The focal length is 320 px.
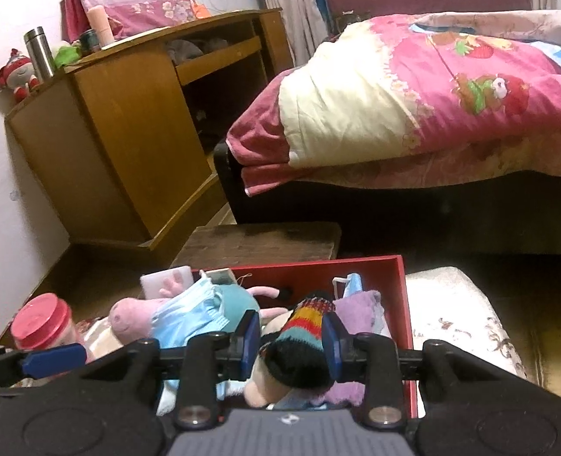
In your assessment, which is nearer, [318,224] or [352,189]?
[352,189]

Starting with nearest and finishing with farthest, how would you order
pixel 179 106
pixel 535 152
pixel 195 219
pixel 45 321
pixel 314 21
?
pixel 45 321 < pixel 535 152 < pixel 179 106 < pixel 195 219 < pixel 314 21

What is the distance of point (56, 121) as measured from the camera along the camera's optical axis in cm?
64.7

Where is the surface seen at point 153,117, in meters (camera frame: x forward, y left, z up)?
(0.796, 0.346, 0.304)

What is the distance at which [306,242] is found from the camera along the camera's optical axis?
1.600ft

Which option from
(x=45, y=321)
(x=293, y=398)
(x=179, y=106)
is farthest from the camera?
(x=179, y=106)

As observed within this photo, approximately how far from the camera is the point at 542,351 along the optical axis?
1.448 feet

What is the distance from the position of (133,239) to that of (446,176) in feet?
2.588

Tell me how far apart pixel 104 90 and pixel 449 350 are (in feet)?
2.666

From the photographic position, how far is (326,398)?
202mm

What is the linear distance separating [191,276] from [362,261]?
0.190 meters

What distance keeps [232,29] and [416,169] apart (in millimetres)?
1174

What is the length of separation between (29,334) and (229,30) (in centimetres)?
133.7

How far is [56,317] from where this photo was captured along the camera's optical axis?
0.270m

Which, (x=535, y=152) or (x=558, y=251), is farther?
(x=558, y=251)

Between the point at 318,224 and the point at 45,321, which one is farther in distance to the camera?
the point at 318,224

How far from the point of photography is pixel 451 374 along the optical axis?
6.6 centimetres

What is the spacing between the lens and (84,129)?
63.1 centimetres

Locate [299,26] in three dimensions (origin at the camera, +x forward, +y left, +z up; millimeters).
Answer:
(2276, -142, 1649)

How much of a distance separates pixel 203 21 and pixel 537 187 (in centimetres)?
105.7

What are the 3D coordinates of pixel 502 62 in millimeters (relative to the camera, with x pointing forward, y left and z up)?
(327, -305, 236)

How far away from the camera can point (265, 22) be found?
130.9 cm

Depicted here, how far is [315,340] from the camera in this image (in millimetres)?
210
